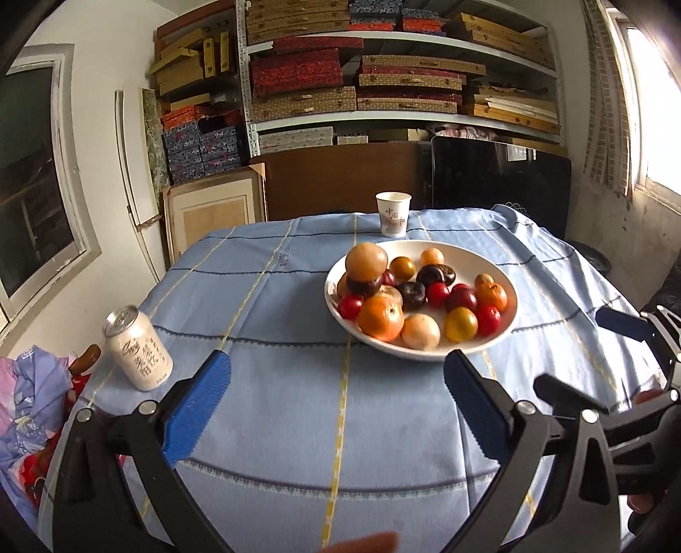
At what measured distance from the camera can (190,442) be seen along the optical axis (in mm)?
66

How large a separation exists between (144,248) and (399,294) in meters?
1.50

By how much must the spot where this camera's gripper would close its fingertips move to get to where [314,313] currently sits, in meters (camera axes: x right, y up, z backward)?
(-0.030, -0.009, -0.213)

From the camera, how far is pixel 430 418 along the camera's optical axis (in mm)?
202

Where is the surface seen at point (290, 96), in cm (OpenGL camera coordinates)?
(-23.0, 92.3, -106.4)

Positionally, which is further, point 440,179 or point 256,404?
point 440,179

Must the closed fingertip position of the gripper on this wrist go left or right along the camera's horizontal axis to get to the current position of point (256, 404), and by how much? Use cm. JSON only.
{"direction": "left", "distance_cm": 8.0}

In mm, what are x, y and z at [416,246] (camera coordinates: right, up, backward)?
(136, 58, -428)

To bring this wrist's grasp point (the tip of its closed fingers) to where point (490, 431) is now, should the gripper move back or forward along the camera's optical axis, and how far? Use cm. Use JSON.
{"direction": "back", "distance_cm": 6.7}

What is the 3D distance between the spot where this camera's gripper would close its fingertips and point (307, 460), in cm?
12.7

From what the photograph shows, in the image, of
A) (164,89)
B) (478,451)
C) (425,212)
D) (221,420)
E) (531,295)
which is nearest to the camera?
(478,451)

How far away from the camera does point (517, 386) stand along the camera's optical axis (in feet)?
0.69

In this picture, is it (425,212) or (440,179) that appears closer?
(425,212)

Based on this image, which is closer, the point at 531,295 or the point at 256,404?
the point at 256,404

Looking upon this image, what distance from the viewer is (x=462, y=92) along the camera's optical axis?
110.5 centimetres

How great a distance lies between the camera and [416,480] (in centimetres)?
15.4

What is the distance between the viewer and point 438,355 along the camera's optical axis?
0.22 metres

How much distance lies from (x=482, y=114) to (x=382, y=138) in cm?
58.4

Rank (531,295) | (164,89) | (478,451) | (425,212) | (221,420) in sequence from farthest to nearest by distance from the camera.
(164,89) → (425,212) → (531,295) → (221,420) → (478,451)

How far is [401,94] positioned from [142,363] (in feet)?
4.83

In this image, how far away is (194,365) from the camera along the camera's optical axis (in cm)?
27.3

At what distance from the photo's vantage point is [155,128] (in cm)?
110.4

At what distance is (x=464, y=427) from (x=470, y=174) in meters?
1.28

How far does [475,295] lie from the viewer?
11.21 inches

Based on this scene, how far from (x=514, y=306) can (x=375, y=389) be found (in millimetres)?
195

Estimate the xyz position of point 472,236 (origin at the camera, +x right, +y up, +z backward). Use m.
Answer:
(0.300, 0.097, -0.519)

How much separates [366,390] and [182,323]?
0.920 feet
